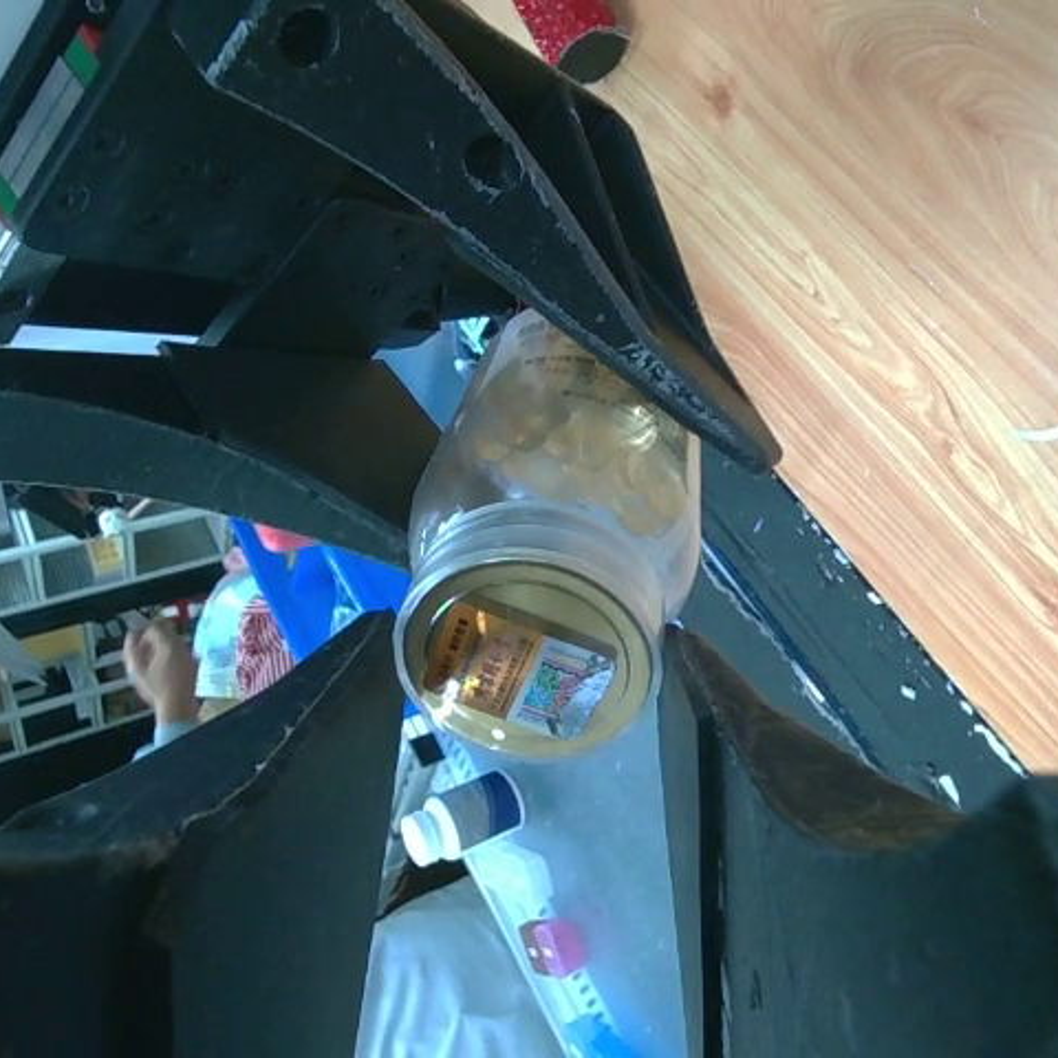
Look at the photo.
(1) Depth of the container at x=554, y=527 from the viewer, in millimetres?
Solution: 135 millimetres.
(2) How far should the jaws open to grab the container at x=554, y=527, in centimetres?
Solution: 4.7 centimetres.
